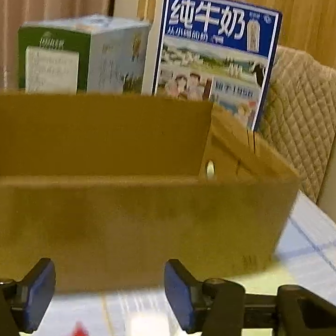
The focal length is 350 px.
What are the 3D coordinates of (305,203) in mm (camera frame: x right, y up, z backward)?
(229, -56, -542)

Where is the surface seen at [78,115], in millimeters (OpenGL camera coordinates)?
(-113, 67, -428)

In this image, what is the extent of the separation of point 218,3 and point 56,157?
406 millimetres

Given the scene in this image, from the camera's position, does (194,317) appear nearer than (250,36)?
Yes

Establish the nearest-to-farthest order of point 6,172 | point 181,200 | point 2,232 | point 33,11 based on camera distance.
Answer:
point 2,232, point 181,200, point 6,172, point 33,11

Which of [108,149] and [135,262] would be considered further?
[108,149]

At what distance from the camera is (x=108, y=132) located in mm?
453

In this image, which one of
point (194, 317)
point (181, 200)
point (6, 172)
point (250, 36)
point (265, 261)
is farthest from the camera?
point (250, 36)

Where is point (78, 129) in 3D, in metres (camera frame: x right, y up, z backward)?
(-0.116, 0.050, -0.438)

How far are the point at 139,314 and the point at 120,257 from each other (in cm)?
5.3

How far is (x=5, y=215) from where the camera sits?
0.765ft

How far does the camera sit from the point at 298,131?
2.869 ft

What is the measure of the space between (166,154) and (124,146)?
65mm

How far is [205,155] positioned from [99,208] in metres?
0.29

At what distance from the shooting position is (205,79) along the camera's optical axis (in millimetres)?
658

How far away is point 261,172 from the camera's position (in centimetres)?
37.9

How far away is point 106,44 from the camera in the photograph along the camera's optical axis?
0.50m

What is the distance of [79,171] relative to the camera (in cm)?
47.2

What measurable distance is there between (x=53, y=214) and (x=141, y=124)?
0.793 feet

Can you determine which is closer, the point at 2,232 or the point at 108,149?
the point at 2,232

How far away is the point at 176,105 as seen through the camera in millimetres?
466

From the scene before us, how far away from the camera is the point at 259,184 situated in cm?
29.6

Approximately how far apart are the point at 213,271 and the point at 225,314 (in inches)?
10.73
